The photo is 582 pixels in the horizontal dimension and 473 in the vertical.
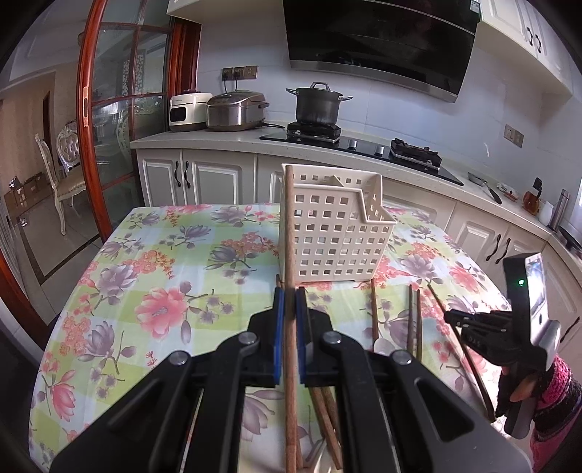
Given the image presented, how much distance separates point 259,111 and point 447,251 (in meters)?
1.068

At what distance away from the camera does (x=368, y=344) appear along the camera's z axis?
0.237m

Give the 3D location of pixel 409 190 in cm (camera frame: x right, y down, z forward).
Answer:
(40.4, -16.5, 66.8)

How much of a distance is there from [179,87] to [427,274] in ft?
5.745

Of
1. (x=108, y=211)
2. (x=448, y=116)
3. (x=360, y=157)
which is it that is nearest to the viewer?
(x=360, y=157)

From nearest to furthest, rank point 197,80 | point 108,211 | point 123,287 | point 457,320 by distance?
point 457,320
point 123,287
point 108,211
point 197,80

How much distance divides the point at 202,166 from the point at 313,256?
2.602 ft

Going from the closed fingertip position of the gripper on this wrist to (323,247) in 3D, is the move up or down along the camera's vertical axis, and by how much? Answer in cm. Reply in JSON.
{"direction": "up", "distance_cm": 2.5}

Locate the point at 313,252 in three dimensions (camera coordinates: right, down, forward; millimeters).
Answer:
(29, 16, 284)

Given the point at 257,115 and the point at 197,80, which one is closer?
the point at 257,115

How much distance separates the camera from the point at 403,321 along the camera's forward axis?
26.8 cm

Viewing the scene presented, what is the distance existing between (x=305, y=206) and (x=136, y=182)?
57.92 inches

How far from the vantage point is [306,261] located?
0.966 feet

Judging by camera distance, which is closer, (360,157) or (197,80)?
(360,157)

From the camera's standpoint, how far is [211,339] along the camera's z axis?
8.93 inches

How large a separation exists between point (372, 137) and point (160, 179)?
3.813ft

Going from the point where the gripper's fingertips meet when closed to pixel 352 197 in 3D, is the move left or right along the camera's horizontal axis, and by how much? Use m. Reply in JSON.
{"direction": "right", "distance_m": 0.071}

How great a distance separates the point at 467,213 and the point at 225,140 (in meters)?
0.944

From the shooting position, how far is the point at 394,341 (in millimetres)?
241

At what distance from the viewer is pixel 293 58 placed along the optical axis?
0.895 m

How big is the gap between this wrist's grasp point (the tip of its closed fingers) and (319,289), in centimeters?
18.9

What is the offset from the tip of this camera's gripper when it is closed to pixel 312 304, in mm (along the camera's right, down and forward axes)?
(30, 51, 156)

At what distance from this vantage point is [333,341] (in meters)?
0.074

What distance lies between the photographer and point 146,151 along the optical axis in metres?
0.928

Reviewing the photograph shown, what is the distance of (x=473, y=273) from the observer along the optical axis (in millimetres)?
367

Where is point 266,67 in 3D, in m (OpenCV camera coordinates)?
(-0.144, -1.039, 1.054)
